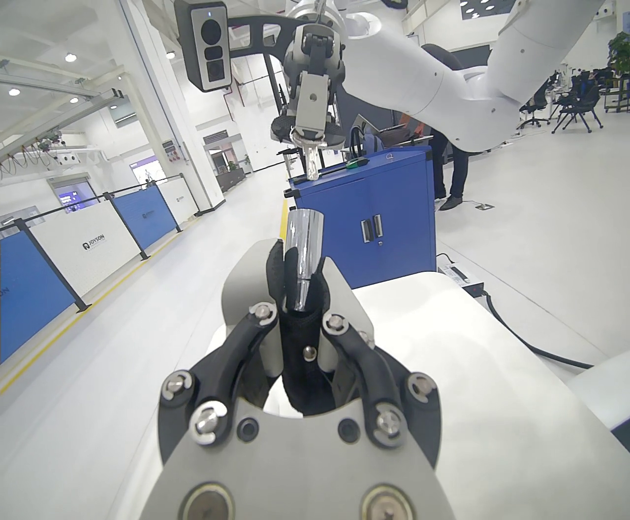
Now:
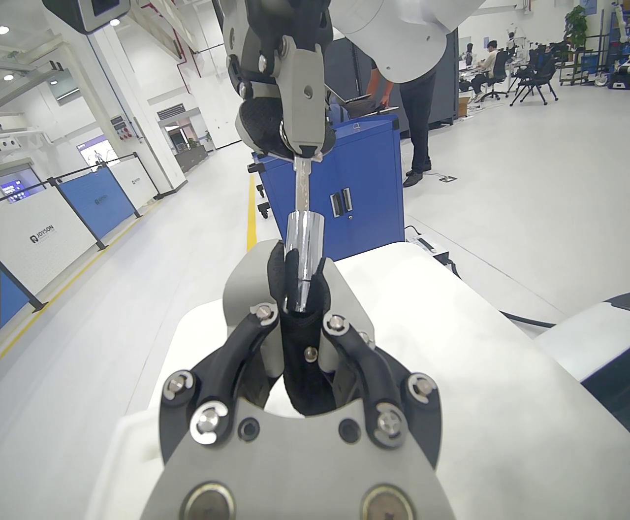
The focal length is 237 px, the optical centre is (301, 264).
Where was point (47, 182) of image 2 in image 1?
[102, 196]
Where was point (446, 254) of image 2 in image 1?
[480, 285]
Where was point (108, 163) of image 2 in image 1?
[157, 182]
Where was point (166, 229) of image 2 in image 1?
[203, 244]
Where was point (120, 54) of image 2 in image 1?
[174, 84]
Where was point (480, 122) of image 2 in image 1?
[519, 149]
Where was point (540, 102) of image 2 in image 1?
[583, 129]
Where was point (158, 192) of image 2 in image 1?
[199, 209]
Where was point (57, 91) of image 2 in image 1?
[116, 115]
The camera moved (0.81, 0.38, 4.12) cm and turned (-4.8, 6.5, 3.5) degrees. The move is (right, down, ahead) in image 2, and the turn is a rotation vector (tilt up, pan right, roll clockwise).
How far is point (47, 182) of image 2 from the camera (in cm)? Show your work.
In image 1: (102, 196)
Lens distortion: too large to triangulate
Depth by eye ≈ 302.4 cm
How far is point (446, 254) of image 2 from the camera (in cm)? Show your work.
In image 1: (480, 285)
Lens distortion: small
Without the rotation = (480, 285) rotated by (4.8, -6.5, -3.5) degrees = (441, 255)
Shift in x = 441 - 446 = -5 px, too small to triangulate
Depth by eye ≈ 130.7 cm
